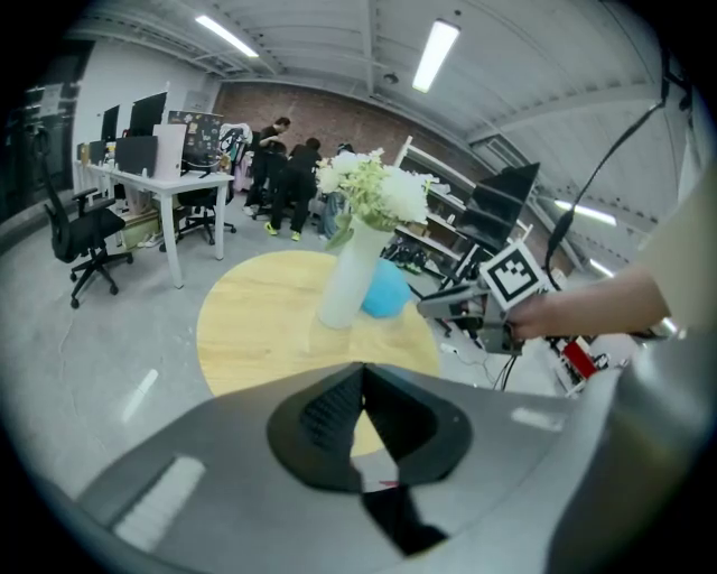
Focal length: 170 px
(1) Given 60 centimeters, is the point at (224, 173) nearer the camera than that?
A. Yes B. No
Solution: B
